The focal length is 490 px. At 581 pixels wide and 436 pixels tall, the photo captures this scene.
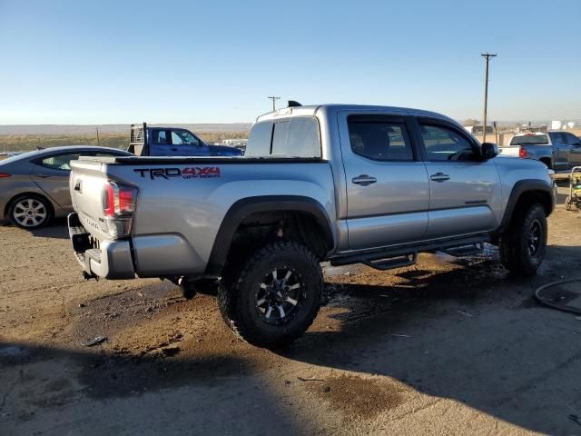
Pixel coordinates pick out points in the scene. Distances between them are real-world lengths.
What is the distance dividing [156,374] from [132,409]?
0.50 metres

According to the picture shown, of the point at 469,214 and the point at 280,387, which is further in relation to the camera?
the point at 469,214

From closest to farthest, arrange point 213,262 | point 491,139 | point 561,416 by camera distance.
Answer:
point 561,416, point 213,262, point 491,139

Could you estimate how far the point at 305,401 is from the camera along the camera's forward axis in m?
3.24

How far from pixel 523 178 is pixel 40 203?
8122 mm

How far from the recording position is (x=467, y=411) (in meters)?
3.12

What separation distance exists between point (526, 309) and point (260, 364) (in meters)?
2.83

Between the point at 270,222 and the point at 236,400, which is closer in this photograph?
the point at 236,400

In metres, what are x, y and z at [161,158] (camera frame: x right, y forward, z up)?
(-0.93, 3.52, 0.43)

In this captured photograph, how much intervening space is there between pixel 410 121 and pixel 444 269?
7.71ft

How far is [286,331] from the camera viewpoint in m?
4.05

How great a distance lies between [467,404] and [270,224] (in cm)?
208

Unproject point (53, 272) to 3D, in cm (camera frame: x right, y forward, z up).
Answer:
(-305, 633, -69)

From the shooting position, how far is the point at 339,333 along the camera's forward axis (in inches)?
173

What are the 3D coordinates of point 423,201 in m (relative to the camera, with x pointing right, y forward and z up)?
(1.35, 4.99, 0.17)

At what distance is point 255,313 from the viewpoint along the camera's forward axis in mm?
3912

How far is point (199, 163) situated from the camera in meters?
3.66

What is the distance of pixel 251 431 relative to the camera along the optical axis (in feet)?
9.49

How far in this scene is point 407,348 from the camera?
4.05 metres

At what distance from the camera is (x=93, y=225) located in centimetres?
397

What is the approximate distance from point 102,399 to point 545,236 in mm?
5533

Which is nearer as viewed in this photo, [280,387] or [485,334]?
[280,387]

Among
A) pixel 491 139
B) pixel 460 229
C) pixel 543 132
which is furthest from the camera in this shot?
pixel 491 139
